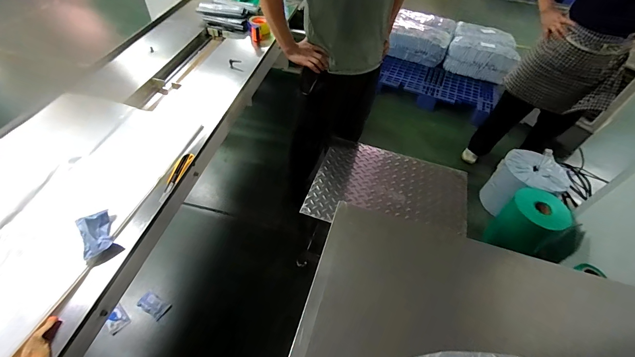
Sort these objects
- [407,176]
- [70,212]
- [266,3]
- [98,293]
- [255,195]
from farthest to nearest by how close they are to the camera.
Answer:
[255,195] → [407,176] → [266,3] → [70,212] → [98,293]

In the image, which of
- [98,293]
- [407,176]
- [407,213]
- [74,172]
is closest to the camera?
[98,293]

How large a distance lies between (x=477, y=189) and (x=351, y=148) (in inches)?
50.84

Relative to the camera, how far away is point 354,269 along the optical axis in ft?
2.85

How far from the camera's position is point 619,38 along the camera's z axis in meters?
1.43

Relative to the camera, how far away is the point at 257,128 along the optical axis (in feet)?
7.13

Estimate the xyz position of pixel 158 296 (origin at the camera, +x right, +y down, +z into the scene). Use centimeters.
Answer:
(-79.5, 59.4, 149.9)

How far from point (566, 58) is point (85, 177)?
2171mm

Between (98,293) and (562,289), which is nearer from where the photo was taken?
(98,293)

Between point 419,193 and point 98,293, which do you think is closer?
point 98,293

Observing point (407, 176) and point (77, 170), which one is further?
point (407, 176)

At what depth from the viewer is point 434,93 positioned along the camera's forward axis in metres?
2.61

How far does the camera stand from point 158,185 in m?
0.87

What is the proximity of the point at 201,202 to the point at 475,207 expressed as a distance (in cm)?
190.3

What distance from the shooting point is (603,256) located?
4.756 feet

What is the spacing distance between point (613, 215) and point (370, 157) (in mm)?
1199

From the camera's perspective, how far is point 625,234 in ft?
4.49

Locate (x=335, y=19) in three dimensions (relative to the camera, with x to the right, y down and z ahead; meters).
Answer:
(0.063, -0.550, 1.031)

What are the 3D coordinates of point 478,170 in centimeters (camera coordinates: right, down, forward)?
(120.4, -6.2, 224.1)

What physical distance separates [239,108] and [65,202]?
696 mm

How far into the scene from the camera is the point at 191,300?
5.575 feet

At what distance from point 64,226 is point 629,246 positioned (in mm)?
2126

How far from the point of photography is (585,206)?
162.3cm
